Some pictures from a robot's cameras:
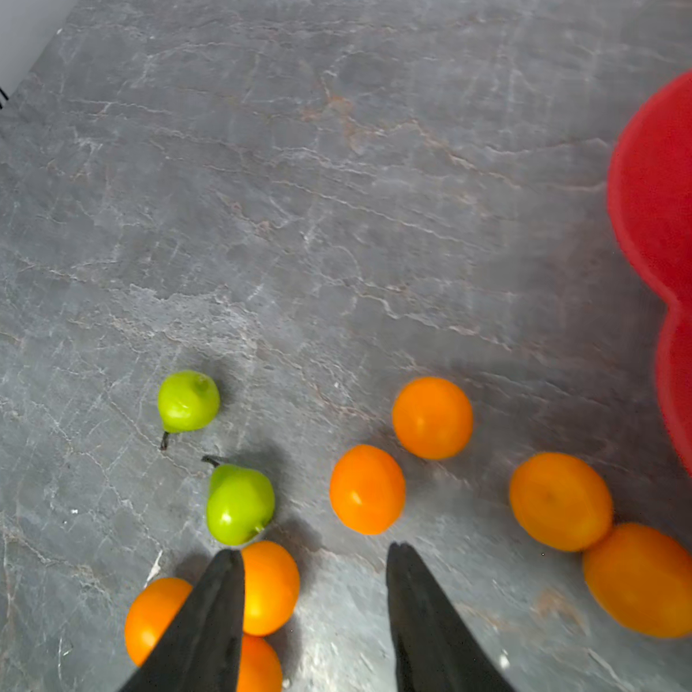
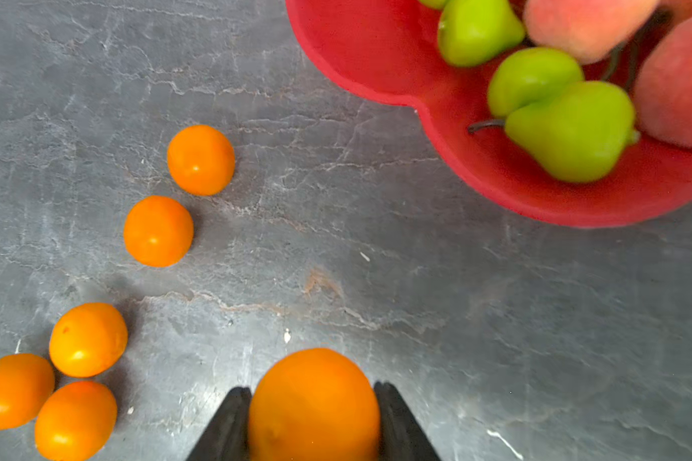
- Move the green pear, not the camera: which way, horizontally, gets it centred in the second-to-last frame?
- Right.
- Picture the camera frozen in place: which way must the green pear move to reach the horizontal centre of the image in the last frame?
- Left.
